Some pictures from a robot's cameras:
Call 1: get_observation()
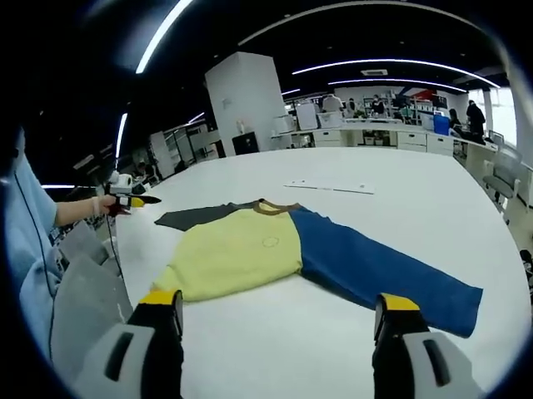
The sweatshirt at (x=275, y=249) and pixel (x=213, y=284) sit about 12.6 centimeters from each other.
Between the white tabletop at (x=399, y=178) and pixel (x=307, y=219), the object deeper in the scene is the white tabletop at (x=399, y=178).
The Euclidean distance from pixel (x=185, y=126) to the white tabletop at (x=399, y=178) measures 631.6 centimeters.
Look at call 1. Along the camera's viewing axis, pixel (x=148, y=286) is 28.6 centimeters out.
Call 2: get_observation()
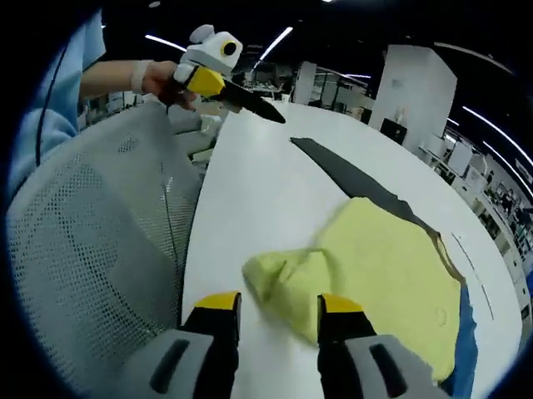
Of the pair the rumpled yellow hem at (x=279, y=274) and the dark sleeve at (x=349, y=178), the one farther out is the dark sleeve.
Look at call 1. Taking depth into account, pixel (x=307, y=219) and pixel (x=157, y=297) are 33.2 centimeters apart.
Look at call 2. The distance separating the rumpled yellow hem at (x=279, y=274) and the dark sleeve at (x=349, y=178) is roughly 29.0 centimeters.
